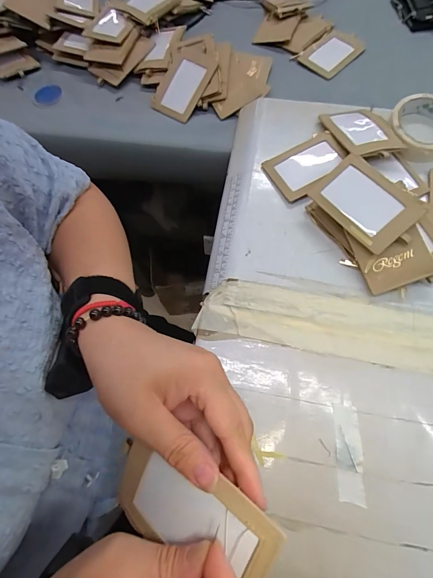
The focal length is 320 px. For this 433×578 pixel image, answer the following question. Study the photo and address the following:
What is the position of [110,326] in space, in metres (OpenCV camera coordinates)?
(-0.073, 0.026, 0.220)

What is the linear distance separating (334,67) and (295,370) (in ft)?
1.83

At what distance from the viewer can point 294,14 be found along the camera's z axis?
605mm

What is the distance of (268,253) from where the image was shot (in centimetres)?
39.3

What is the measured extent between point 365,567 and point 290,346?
20.0cm

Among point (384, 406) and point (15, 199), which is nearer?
point (15, 199)

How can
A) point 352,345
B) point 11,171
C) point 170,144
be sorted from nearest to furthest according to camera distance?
point 11,171, point 352,345, point 170,144

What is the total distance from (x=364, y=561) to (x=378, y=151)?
43.6cm

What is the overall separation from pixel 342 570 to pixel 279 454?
10.2cm

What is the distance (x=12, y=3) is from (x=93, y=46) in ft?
0.51

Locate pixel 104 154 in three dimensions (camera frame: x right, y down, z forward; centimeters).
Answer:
(-19.3, -23.1, 55.0)

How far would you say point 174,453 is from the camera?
0.598ft

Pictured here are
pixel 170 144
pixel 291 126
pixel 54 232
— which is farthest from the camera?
pixel 170 144

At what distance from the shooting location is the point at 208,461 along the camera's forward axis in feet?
0.60

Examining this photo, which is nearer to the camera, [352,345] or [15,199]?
[15,199]

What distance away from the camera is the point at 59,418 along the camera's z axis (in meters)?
0.26

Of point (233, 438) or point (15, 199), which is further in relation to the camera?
point (15, 199)

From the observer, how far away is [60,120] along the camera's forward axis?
0.53 meters

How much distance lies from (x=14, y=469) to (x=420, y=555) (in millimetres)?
341

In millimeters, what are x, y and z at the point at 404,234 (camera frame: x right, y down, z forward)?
(206, -60, 349)

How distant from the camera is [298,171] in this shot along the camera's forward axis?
0.56 m

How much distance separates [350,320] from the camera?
14.10 inches

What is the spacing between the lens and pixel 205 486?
0.18 meters
